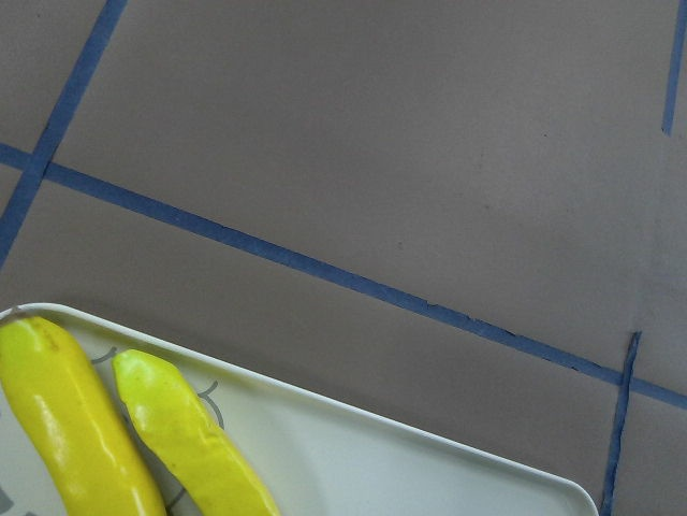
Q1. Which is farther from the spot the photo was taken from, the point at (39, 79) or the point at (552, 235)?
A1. the point at (552, 235)

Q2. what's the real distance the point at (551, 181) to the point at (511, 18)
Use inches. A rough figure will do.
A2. about 5 inches

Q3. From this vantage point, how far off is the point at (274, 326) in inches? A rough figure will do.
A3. about 11 inches

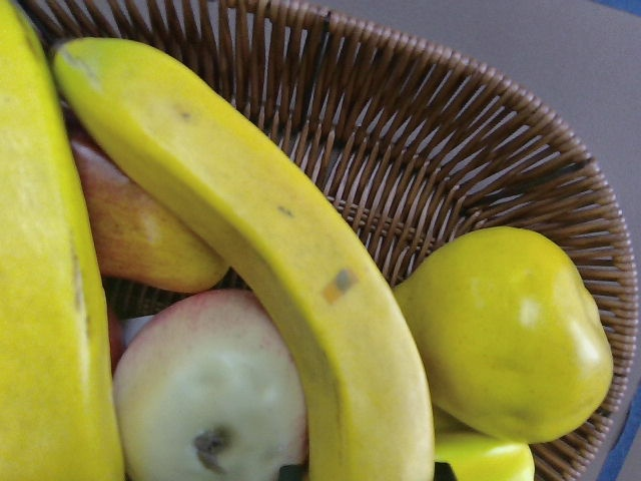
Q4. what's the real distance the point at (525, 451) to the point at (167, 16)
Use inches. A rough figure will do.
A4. about 8 inches

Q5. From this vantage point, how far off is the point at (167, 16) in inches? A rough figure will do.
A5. about 6 inches

